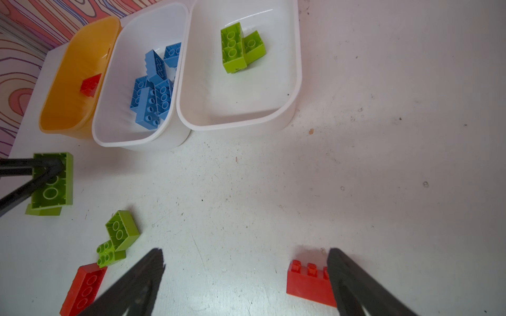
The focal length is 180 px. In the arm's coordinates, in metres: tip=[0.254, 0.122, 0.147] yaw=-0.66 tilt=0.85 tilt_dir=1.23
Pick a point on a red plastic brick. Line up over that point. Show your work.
Red plastic brick: at (308, 283)
Where the gripper would land: (279, 236)
Error right in the picture: about 0.030 m
Error up in the picture: about -0.037 m
Picture right, in the arm's axes = (cos(yaw), sin(yaw)) = (cos(-0.66), sin(-0.66)) = (0.790, -0.613)
Picture up, in the arm's axes = (-sin(yaw), cos(yaw)) = (0.613, 0.790)
Move = error right * picture right + error up * picture up = 0.030 * (0.790, -0.613) + (-0.037) * (0.613, 0.790) = (0.001, -0.048) m
New position = tip + move = (0.254, 0.122) + (0.001, -0.048) = (0.255, 0.074) m
Distance to move = sqrt(0.001^2 + (-0.048)^2) = 0.048 m
Lined up before moving (within 0.02 m)? 0.048 >= 0.02, so no
